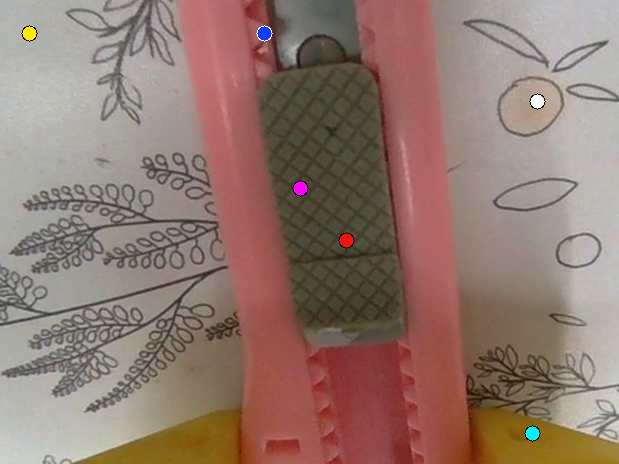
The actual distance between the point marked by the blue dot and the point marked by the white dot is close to 4 cm.
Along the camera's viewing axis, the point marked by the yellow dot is 7 cm out.
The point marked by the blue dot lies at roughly 6 cm from the camera.
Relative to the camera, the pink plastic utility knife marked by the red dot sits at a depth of 7 cm.
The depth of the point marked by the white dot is 7 cm.
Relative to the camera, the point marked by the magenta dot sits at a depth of 6 cm.
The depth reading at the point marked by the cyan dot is 8 cm.
